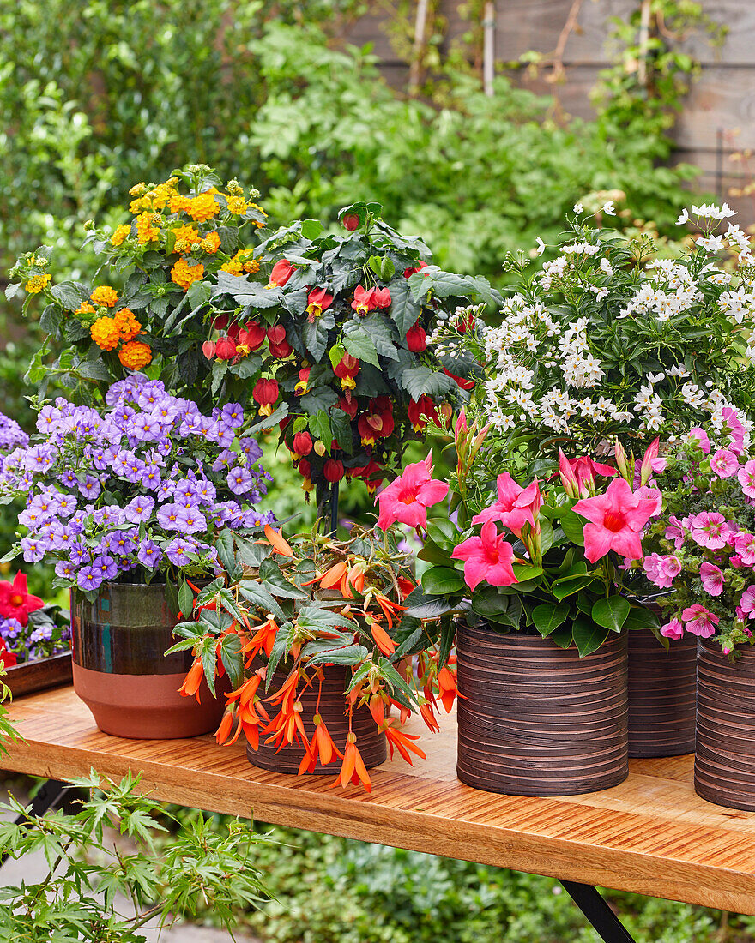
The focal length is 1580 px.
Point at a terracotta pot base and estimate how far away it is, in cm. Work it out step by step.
Position in the image: (145, 705)
Edges: (75, 691), (219, 719)
Size in the image = sqrt((219 - 75)^2 + (719 - 691)^2) = 147 px
Physical size ≈ 13.9 cm
Depth = focal length * physical size / size in the image = 1580 * 13.9 / 147 = 149.4 cm
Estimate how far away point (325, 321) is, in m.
1.47
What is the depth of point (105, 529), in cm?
146.2
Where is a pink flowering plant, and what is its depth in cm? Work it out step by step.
Position in the image: (528, 543)
Edges: (380, 526), (641, 555)
Size in the image = sqrt((641 - 380)^2 + (555 - 526)^2) = 263 px
Physical size ≈ 21.9 cm
Depth = focal length * physical size / size in the image = 1580 * 21.9 / 263 = 131.6 cm
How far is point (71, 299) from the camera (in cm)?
159.0
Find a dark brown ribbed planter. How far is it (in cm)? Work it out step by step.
Position in the image: (540, 714)
Edges: (459, 678), (626, 755)
Size in the image = sqrt((626 - 459)^2 + (755 - 678)^2) = 184 px
Physical size ≈ 15.6 cm
Depth = focal length * physical size / size in the image = 1580 * 15.6 / 184 = 134.0 cm
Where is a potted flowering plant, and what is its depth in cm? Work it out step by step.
Position in the image: (530, 612)
Edges: (485, 428), (558, 793)
Size in the image = sqrt((558 - 485)^2 + (793 - 428)^2) = 372 px
Physical size ≈ 31.3 cm
Depth = focal length * physical size / size in the image = 1580 * 31.3 / 372 = 132.9 cm
